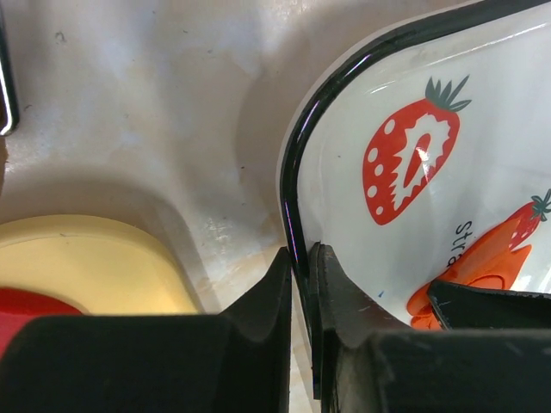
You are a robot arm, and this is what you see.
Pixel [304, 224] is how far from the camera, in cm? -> The depth is 14.5 centimetres.
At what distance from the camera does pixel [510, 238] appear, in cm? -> Estimated at 23.1 centimetres.
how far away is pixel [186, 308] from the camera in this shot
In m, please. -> About 0.153 metres from the camera.
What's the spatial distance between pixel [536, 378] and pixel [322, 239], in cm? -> About 12.6 centimetres.
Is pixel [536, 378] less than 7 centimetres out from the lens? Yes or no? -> Yes.
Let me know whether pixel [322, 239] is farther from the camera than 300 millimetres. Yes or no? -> No.
